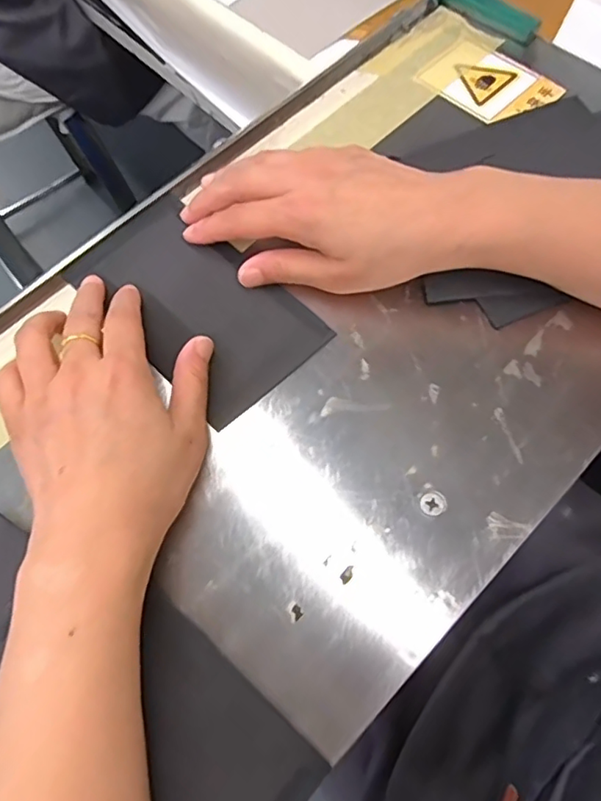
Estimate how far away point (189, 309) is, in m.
0.32
